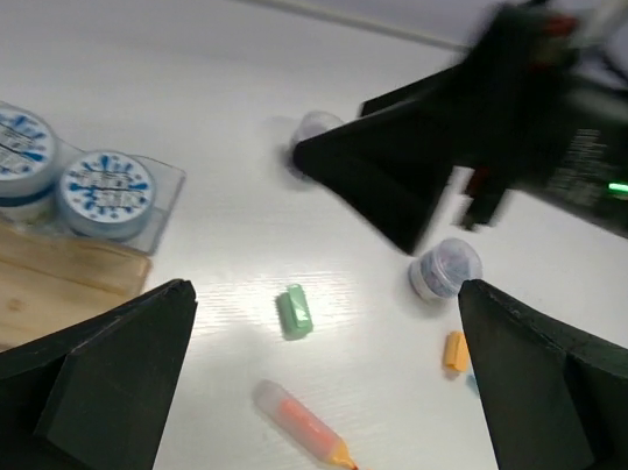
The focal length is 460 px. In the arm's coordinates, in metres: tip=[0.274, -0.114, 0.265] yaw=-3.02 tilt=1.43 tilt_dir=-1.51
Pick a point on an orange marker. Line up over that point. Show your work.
Orange marker: at (289, 414)
Where the gripper would land: (193, 410)
Gap right in the picture ≈ 0.076 m
Gap up in the picture ≈ 0.001 m
Picture right, in the arm's axes = (cos(yaw), sin(yaw)) = (cos(-3.02), sin(-3.02)) = (-0.993, -0.121)
Picture up, in the arm's axes = (-sin(yaw), cos(yaw)) = (0.121, -0.993)
Move = gap right * picture right + gap up * picture up = 0.076 * (-0.993, -0.121) + 0.001 * (0.121, -0.993) = (-0.075, -0.010) m
New position = tip + move = (0.274, -0.114) + (-0.075, -0.010) = (0.199, -0.124) m
Distance to move = sqrt((-0.075)^2 + (-0.010)^2) = 0.076 m
Lined up already (within 0.02 m)? 0.076 >= 0.02, so no
